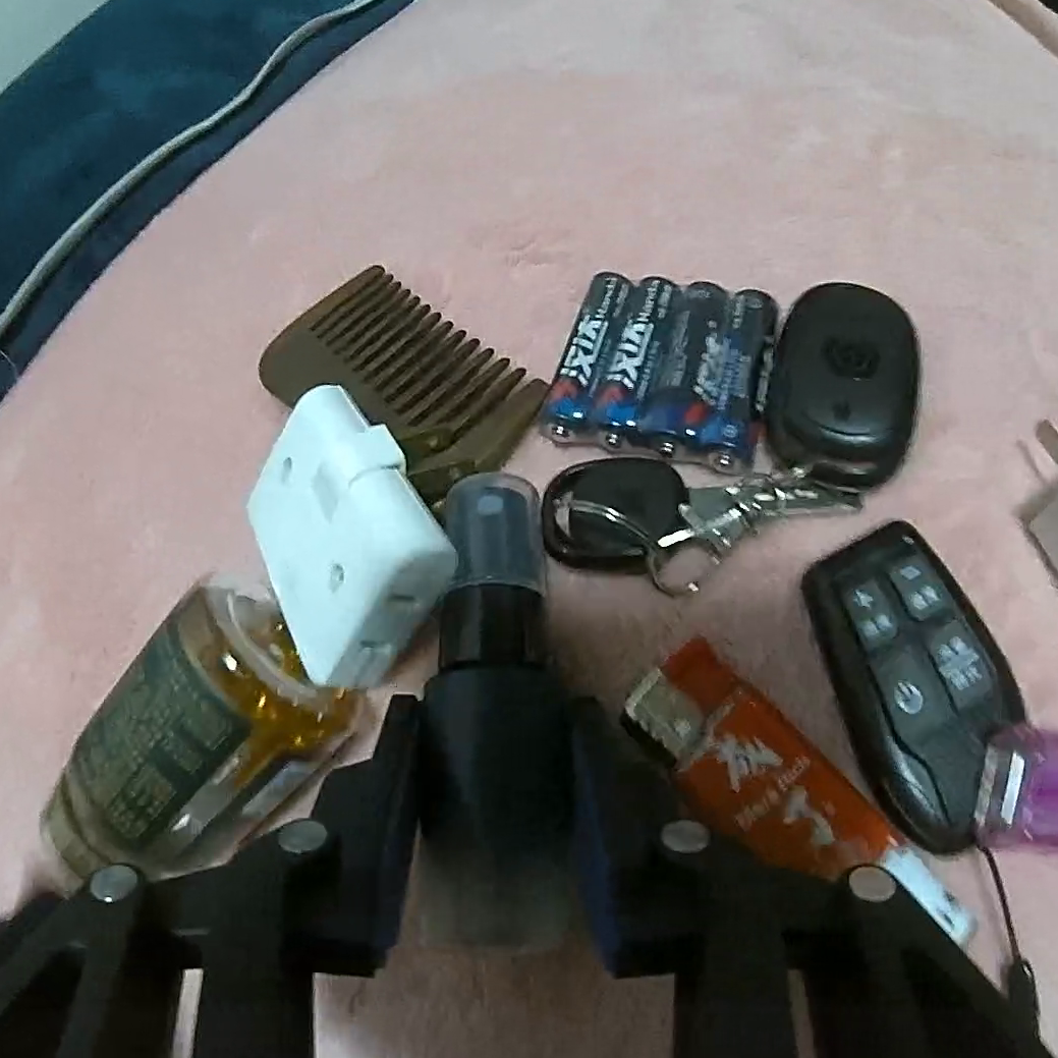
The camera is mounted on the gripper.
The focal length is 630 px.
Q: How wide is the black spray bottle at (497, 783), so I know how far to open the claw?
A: The true width of the black spray bottle at (497, 783) is 2.6 cm.
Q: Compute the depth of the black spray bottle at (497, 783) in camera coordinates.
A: The black spray bottle at (497, 783) has a depth from the camera of 10.3 cm.
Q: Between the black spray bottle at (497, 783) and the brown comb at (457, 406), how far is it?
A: The 3D distance between the brown comb at (457, 406) and the black spray bottle at (497, 783) comes to 9.7 cm.
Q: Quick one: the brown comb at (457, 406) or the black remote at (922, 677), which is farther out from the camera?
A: In this photo, of the black remote at (922, 677) and the brown comb at (457, 406), the more distant one is the brown comb.
